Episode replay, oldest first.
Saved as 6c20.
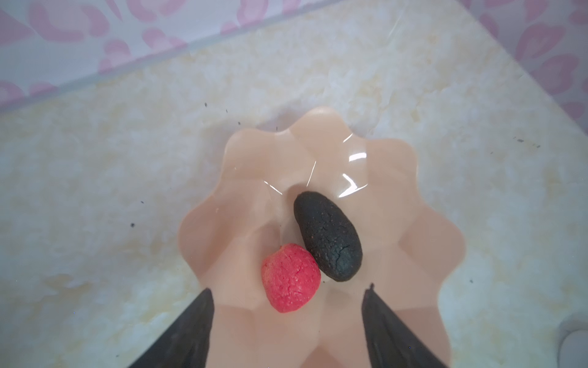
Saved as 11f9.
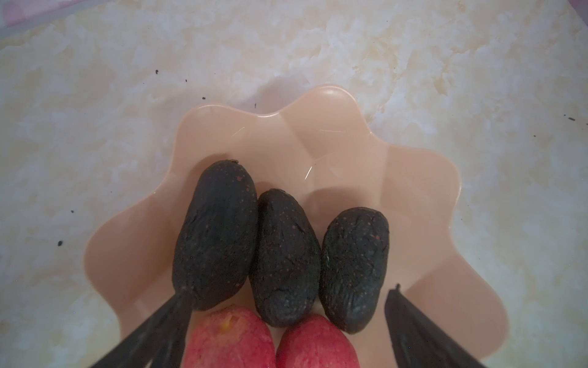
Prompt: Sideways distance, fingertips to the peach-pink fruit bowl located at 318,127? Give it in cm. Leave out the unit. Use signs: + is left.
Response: -2.7

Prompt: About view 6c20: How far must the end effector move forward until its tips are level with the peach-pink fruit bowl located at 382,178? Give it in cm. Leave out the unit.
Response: 14.9

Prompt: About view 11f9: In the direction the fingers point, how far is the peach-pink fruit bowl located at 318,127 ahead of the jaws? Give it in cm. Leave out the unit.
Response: 10.4

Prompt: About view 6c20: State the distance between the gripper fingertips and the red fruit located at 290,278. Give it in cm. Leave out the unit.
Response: 8.9

